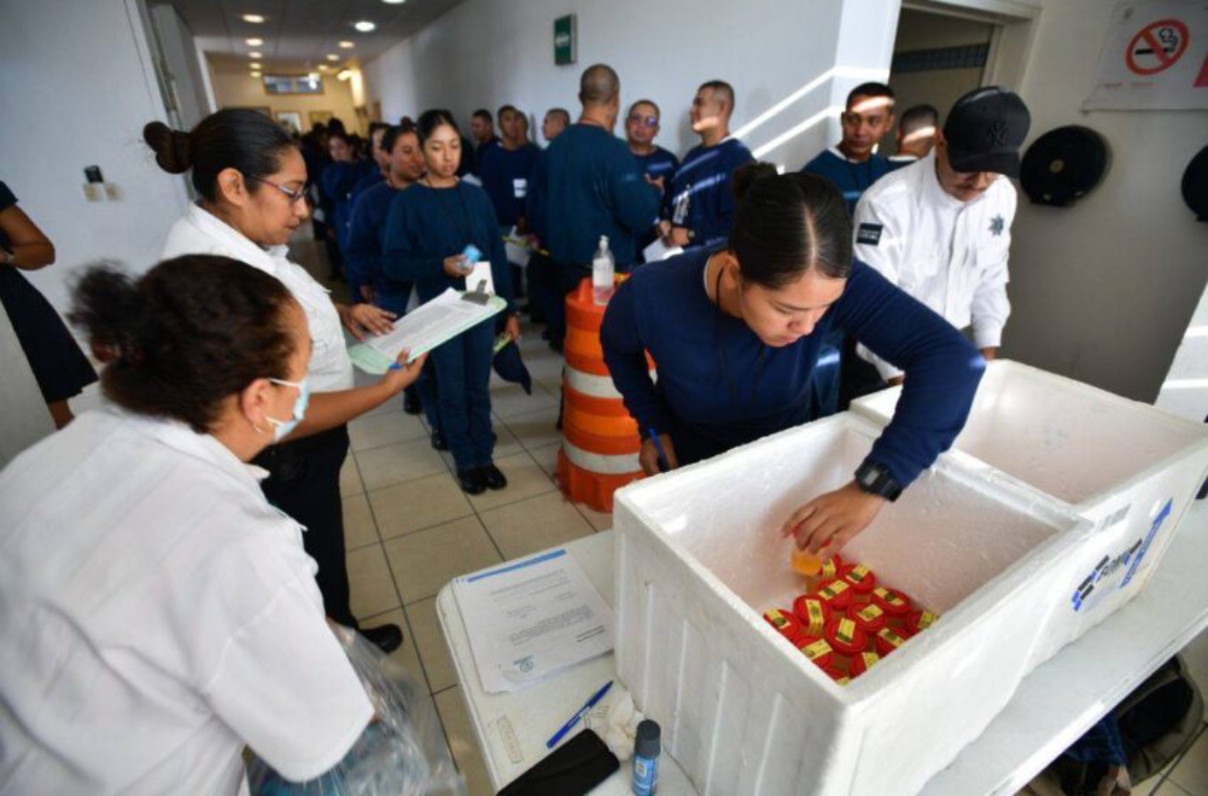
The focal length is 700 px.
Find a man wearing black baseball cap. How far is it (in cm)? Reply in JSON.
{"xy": [948, 225], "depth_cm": 157.3}
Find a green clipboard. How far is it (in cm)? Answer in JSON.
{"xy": [429, 341], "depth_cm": 140.6}
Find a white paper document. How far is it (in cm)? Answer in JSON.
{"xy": [532, 620], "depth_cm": 101.7}
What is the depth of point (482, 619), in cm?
102.6
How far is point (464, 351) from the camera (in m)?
2.210
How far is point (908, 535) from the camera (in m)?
1.001
